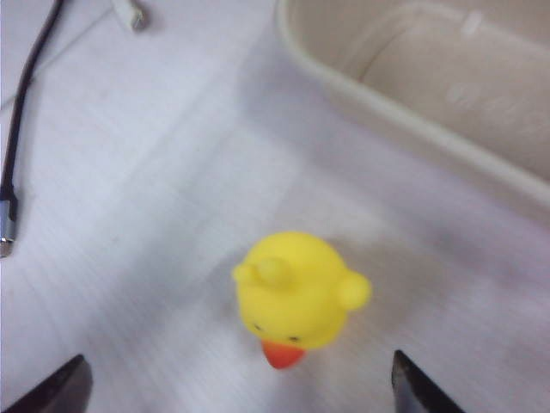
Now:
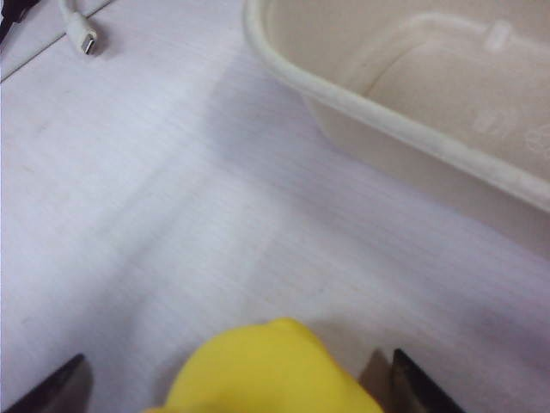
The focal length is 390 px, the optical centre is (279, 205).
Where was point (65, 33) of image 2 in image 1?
[111, 10]
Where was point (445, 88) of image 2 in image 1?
[427, 66]
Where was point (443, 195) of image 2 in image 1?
[418, 150]
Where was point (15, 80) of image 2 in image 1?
[73, 52]
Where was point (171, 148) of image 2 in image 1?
[211, 112]
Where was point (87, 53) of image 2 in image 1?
[135, 30]
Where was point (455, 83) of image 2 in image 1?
[435, 63]
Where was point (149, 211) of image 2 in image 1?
[198, 161]
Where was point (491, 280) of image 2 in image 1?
[448, 210]
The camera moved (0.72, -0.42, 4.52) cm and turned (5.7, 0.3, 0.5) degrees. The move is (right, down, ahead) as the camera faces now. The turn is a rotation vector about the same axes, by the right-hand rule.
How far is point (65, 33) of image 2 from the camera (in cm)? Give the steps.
Same point in image 1: (111, 10)
Lens distortion: small
With the camera's turn undone = (111, 10) rotated by (-5.7, -0.3, -0.5) degrees = (114, 57)
Shift in x = 114 - 65 = 49 px
Pixels from centre = 114 - 279 = -165 px
Depth = (focal length * move right - pixels from centre * move ahead) / shift = (390 * 0.72 - (-165) * 4.52) / 49 = (280.8 - (-745.8)) / 49 = 1026.6 / 49 = 21.0 cm
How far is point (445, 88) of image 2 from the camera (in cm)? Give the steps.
Same point in image 1: (427, 66)
Lens distortion: small
With the camera's turn undone = (427, 66) rotated by (-5.7, -0.3, -0.5) degrees = (419, 107)
Shift in x = 419 - 445 = -26 px
Pixels from centre = 419 - 279 = 140 px
Depth = (focal length * move right - pixels from centre * move ahead) / shift = (390 * 0.72 - 140 * 4.52) / (-26) = (280.8 - 632.8) / (-26) = -352 / (-26) = 13.5 cm
